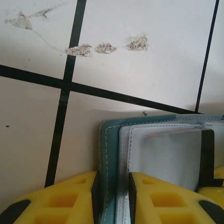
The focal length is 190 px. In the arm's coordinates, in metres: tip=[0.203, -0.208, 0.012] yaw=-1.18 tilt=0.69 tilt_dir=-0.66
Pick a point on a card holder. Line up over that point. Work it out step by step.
Card holder: pixel (109, 140)
Going straight down, the gripper lands at: (114, 180)
Error right in the image ≈ -0.004 m
Error up in the image ≈ 0.022 m
Image right, in the arm's axes = (cos(yaw), sin(yaw)) = (cos(-1.18), sin(-1.18)) = (0.381, -0.925)
Image up, in the arm's axes = (-sin(yaw), cos(yaw)) = (0.925, 0.381)
Move = error right × image right + error up × image up = -0.004 × (0.381, -0.925) + 0.022 × (0.925, 0.381) = (0.019, 0.012) m
New position = tip + move = (0.203, -0.208) + (0.019, 0.012) = (0.222, -0.196) m
Distance to move = √(0.019² + 0.012²) = 0.022 m
Already lined up (within 0.02 m)? 0.022 ≥ 0.02, so no
